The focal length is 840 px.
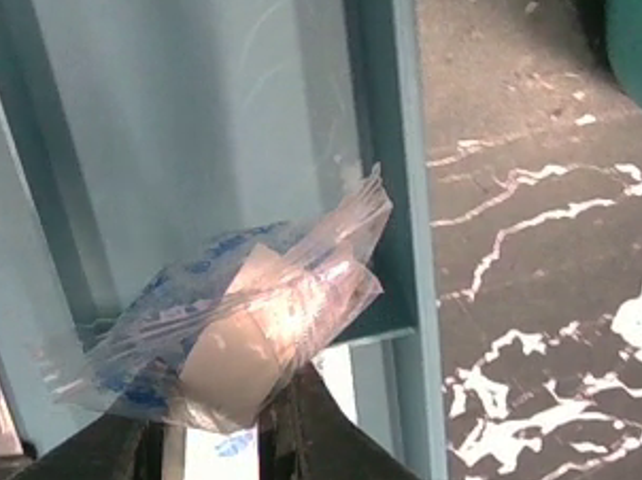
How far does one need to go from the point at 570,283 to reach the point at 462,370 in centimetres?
3.7

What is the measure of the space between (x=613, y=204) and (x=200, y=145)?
106mm

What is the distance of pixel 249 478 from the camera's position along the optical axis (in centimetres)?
22.7

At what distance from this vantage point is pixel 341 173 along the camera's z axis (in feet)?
0.65

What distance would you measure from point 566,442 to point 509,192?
0.295ft

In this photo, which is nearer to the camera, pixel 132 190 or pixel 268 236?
pixel 268 236

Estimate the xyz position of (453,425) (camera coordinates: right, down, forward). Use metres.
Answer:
(0.038, 0.054, 0.243)

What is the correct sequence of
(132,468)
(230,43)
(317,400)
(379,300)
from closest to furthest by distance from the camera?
(132,468) → (317,400) → (230,43) → (379,300)

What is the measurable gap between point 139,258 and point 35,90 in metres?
0.05

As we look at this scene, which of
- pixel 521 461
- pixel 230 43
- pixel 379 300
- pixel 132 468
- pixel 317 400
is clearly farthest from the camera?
pixel 521 461

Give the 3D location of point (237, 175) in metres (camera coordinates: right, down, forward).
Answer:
(-0.019, -0.015, 0.192)

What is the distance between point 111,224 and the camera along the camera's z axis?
19.2 cm

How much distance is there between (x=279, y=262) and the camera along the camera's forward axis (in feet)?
0.42

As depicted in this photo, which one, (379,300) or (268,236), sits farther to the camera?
(379,300)

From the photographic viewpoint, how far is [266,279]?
129 millimetres

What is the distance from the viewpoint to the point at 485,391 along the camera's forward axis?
0.24 metres

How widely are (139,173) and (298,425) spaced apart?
10.2cm

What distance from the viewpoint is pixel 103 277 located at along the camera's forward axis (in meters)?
0.20

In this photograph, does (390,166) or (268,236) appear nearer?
(268,236)

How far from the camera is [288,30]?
179mm

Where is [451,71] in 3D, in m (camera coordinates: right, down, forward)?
(0.029, -0.038, 0.192)

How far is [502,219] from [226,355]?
0.11 metres

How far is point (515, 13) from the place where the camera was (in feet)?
0.62
